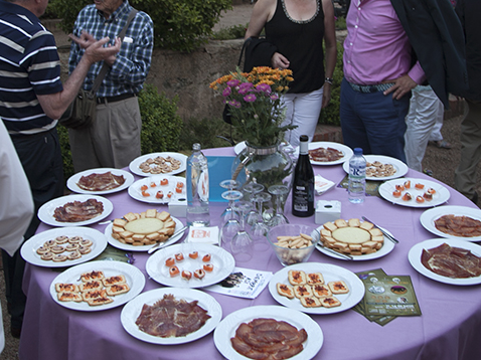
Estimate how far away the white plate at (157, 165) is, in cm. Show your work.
Endpoints: (128, 166), (186, 162)
Physical size ≈ 35.7 cm
Size in pixels = √((186 - 128)² + (166 - 162)²) = 58 px
Focal length ≈ 550 px
Distance from the camera = focal length × physical size / size in pixels = 550 × 35.7 / 58 = 338.5 cm
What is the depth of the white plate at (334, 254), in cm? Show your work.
Endpoints: (315, 246), (394, 248)
Physical size ≈ 32.1 cm
Size in pixels = √((394 - 315)² + (248 - 246)²) = 79 px
Distance from the camera = focal length × physical size / size in pixels = 550 × 32.1 / 79 = 223.5 cm
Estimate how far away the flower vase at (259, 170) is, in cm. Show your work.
Endpoints: (231, 169), (293, 169)
Physical size ≈ 27.8 cm
Size in pixels = 293 - 231 = 62 px
Distance from the camera = focal length × physical size / size in pixels = 550 × 27.8 / 62 = 246.6 cm
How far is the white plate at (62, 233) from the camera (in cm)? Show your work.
Endpoints: (19, 252), (107, 242)
Physical size ≈ 37.2 cm
Size in pixels = √((107 - 19)² + (252 - 242)²) = 89 px
Distance from the camera = focal length × physical size / size in pixels = 550 × 37.2 / 89 = 229.9 cm
